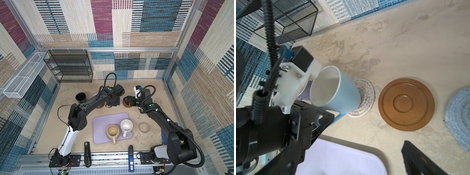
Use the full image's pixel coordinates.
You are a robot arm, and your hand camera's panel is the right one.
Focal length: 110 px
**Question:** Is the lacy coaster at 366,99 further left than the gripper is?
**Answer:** No.

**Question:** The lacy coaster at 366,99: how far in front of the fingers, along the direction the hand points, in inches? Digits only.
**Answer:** 7.0

